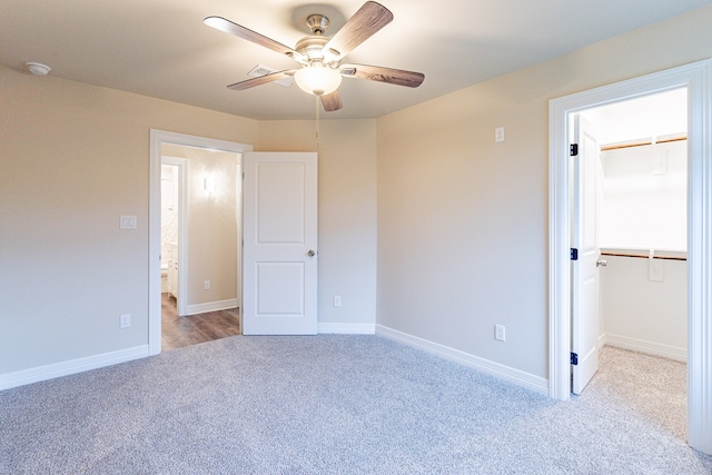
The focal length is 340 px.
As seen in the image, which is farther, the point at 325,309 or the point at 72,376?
the point at 325,309

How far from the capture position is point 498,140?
2701 mm

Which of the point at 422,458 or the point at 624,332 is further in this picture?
the point at 624,332

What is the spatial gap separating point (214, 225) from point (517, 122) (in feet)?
13.0

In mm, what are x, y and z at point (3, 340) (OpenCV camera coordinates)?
(-2583, 759, 2520)

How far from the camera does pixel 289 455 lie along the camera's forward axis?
70.3 inches

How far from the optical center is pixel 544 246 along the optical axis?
8.05ft

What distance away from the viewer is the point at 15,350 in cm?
256

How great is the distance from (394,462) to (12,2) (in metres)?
3.07

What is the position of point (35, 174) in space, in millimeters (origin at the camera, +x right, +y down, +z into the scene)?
(-2442, -483, 2613)

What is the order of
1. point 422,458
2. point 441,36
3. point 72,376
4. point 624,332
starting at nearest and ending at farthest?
point 422,458 < point 441,36 < point 72,376 < point 624,332

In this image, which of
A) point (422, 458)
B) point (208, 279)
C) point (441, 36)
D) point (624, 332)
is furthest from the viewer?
point (208, 279)

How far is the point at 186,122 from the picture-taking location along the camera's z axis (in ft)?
11.0

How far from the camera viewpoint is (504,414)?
219 cm

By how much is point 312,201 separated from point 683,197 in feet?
11.2

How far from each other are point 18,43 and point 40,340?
82.7 inches

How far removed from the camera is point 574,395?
7.91 feet

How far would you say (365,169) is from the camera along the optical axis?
150 inches

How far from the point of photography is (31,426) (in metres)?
2.04

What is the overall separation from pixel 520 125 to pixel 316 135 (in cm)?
203

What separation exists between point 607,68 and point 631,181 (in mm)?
1607

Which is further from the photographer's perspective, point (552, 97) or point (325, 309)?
point (325, 309)

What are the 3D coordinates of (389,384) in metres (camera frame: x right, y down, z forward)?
(0.26, 1.11, 2.59)
